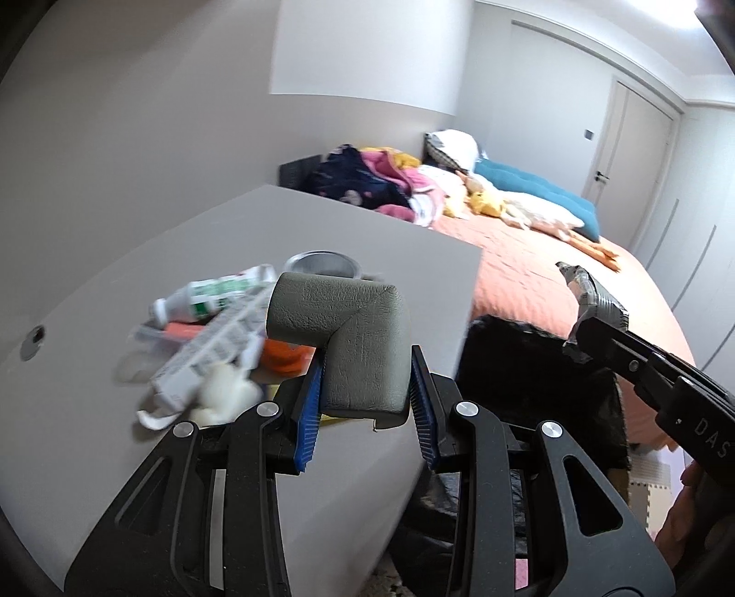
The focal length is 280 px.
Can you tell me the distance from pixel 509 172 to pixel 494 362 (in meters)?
1.76

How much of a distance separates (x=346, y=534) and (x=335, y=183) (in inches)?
27.71

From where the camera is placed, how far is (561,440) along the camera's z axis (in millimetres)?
57

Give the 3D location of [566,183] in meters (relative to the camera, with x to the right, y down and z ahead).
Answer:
(2.068, -1.152, 2.279)

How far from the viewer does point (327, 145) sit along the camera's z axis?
757 millimetres

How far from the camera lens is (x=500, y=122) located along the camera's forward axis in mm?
2246

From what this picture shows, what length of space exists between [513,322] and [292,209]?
460mm

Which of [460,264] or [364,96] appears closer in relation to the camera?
[460,264]

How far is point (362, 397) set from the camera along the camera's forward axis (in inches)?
3.70

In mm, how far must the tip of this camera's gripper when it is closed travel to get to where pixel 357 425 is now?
108

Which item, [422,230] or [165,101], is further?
[422,230]

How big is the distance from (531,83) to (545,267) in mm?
2288

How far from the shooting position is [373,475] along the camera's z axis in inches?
7.06

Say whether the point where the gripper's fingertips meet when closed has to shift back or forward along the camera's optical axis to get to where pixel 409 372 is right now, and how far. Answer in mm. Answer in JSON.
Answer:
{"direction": "back", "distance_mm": 28}

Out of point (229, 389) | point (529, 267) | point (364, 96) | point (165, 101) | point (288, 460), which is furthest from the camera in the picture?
point (529, 267)

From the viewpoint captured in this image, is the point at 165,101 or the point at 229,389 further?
the point at 165,101

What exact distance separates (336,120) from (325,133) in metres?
0.07

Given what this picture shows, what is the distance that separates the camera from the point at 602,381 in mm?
383

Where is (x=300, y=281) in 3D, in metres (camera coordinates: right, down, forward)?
(-0.029, -0.005, 0.118)

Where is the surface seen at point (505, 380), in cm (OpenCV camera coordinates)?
(27.7, 17.6, 51.2)

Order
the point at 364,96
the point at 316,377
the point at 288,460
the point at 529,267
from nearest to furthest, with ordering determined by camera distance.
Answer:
the point at 288,460
the point at 316,377
the point at 364,96
the point at 529,267

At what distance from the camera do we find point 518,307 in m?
0.86

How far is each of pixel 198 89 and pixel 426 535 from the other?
71.0cm

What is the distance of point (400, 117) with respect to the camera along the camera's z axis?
116.9cm

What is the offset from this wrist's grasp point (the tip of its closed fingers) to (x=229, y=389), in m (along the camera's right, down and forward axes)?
(-0.101, 0.034, 0.049)

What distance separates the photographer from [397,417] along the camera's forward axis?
94 millimetres

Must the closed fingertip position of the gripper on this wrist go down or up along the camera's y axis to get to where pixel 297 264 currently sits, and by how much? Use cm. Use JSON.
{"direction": "up", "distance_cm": 6.9}
